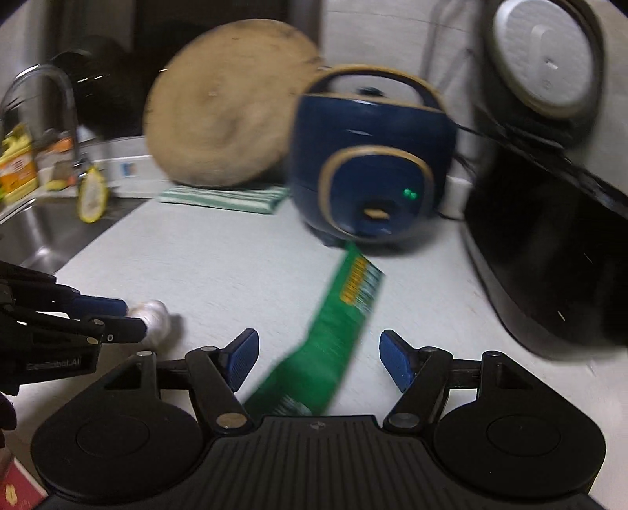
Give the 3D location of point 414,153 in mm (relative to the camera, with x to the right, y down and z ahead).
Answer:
(97, -115, 271)

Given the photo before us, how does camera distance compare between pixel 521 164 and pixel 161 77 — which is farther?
pixel 161 77

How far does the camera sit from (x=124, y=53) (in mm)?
378

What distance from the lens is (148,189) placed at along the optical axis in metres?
0.555

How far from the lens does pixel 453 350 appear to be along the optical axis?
0.243 metres

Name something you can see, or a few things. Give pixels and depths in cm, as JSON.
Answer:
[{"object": "blue cooker", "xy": [372, 173], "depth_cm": 27.6}]

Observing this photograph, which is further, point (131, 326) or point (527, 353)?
point (527, 353)

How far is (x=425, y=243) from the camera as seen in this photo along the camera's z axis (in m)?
0.399

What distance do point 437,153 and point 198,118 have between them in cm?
42.2

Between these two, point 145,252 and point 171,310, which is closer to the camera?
point 171,310

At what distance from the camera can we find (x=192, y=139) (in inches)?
18.74

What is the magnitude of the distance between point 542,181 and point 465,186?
0.310 metres

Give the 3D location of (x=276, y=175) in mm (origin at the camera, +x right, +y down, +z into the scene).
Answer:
(-79, -171, 531)

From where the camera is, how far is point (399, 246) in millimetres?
387

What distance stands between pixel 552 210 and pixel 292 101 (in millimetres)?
391

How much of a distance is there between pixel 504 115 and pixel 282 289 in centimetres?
40.5

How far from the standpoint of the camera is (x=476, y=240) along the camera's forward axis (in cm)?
31.3

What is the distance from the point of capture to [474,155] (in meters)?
0.455
